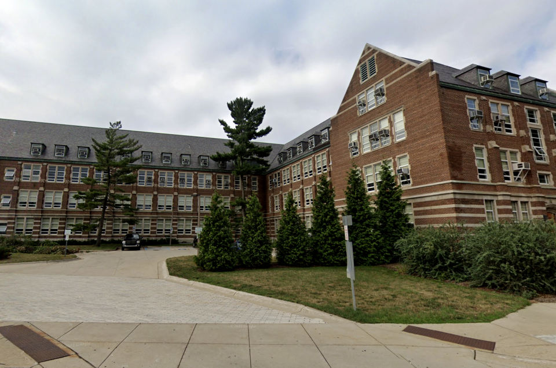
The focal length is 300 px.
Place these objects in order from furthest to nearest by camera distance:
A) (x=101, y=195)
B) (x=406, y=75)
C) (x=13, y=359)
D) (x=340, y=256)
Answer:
(x=101, y=195)
(x=406, y=75)
(x=340, y=256)
(x=13, y=359)

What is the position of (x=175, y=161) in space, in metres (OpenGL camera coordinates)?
(-16.42, 3.56, -47.59)

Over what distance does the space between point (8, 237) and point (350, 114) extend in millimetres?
36451

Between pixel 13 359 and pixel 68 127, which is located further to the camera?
pixel 68 127

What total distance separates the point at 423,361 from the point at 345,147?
79.8ft

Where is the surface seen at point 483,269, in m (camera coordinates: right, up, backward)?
(8.11, -3.34, -11.74)

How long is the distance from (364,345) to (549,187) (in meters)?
25.2

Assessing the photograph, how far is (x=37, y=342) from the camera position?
18.3 ft

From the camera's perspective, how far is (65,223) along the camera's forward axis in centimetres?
4053

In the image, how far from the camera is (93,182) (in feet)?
118

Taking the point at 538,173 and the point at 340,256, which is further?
the point at 538,173

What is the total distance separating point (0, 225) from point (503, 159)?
180ft

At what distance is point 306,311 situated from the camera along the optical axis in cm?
850

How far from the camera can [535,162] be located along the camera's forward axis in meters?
22.4

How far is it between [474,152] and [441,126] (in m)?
3.15

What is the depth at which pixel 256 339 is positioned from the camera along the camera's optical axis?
6.08 meters

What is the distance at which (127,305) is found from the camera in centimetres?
887

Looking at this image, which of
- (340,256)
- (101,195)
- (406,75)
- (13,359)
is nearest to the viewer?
(13,359)

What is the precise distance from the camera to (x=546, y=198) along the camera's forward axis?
2206 cm

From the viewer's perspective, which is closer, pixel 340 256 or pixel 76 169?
pixel 340 256

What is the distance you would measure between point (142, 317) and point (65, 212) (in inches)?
1648

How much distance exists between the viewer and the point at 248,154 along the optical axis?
42344mm

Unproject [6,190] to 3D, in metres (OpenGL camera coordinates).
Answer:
(-35.52, -0.80, -39.00)
